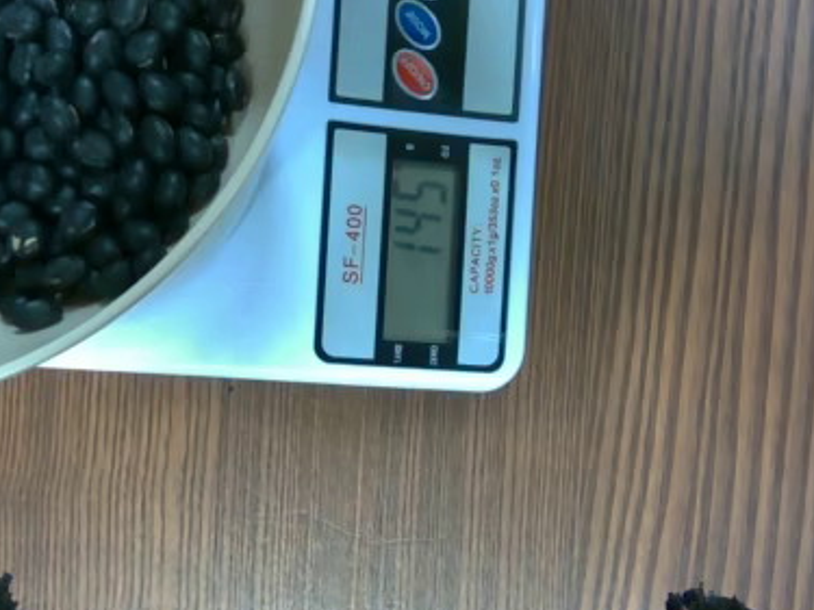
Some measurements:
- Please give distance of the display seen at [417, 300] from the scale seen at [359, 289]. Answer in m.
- 0.017 meters
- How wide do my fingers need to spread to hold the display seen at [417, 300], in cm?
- 1.9 centimeters
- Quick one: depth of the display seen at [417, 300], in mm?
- 202 millimeters
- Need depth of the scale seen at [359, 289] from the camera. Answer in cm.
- 19.9 centimeters
